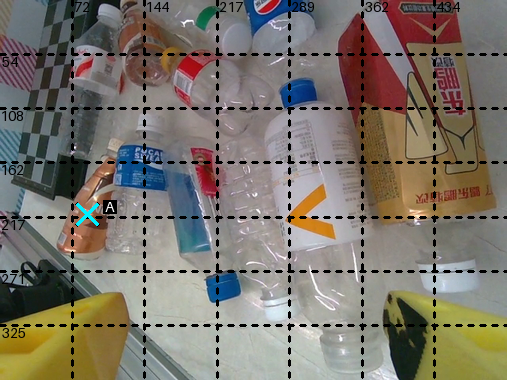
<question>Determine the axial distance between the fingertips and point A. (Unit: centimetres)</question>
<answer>27.2</answer>
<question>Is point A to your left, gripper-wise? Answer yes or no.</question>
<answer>Yes.</answer>
